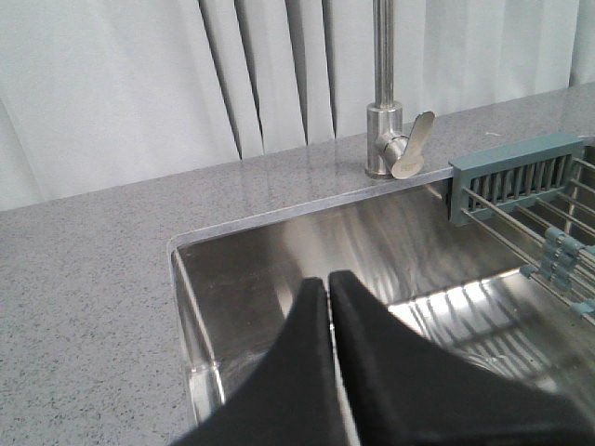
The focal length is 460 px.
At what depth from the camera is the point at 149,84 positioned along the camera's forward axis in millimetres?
618

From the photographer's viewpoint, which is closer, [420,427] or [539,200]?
[420,427]

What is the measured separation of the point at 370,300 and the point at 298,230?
0.46 meters

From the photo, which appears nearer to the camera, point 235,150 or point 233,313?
point 233,313

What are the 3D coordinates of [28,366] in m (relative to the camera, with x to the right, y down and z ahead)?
(-0.215, 0.136, 0.382)

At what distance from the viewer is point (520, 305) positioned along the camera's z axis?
596mm

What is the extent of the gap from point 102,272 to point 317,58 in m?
0.40

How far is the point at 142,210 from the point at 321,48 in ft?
1.08

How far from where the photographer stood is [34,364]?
1.256ft

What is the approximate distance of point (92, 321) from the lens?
1.378 feet

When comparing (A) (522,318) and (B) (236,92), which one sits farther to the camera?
(B) (236,92)

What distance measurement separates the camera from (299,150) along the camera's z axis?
69.9 centimetres

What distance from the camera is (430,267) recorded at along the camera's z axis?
638 mm

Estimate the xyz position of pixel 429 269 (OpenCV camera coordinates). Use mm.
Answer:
(197, 94, 639)

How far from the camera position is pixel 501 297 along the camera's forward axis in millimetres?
612

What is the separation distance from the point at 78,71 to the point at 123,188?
0.538ft

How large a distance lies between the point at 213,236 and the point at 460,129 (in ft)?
1.36

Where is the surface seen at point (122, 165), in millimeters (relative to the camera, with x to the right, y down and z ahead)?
(-235, -52, 653)

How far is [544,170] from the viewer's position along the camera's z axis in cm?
62.4

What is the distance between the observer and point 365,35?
661 millimetres

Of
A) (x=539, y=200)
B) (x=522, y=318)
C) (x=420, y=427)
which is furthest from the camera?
(x=539, y=200)

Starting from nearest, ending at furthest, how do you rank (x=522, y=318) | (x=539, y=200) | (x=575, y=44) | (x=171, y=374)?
1. (x=171, y=374)
2. (x=522, y=318)
3. (x=539, y=200)
4. (x=575, y=44)

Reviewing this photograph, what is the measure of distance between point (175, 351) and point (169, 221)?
0.21m
